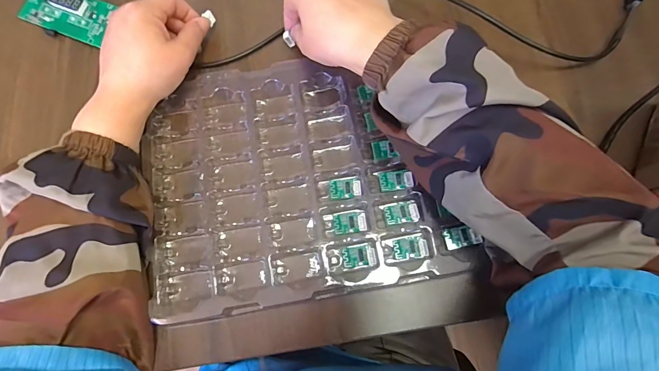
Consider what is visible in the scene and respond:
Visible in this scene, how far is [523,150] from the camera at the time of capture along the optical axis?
215mm

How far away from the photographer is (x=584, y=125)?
33.0 cm

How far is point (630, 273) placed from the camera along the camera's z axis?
190mm

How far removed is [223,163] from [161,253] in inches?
3.57

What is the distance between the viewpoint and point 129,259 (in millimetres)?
266

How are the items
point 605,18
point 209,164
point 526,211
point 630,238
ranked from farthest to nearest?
point 605,18, point 209,164, point 526,211, point 630,238

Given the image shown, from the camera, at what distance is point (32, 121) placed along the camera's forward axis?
1.114 feet

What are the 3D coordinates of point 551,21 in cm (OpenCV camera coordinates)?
(21.9, -16.1, 35.5)

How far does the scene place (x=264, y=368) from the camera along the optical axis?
385mm

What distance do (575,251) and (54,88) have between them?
45.1cm

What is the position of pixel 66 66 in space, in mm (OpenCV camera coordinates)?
(-258, -117, 354)

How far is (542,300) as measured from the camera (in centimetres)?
20.6

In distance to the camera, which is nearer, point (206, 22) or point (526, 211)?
point (526, 211)

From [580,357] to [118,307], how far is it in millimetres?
287

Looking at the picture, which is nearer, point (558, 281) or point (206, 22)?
point (558, 281)

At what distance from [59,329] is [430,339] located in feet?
1.315

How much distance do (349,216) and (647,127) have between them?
0.281 m

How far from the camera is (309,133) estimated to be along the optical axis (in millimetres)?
328

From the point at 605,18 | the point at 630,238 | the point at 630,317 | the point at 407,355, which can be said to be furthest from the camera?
the point at 407,355

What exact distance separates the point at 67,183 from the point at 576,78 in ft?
1.439

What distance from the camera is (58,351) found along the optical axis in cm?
23.7

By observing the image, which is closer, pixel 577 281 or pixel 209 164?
pixel 577 281

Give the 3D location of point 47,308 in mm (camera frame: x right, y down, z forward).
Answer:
(-183, 79, 234)
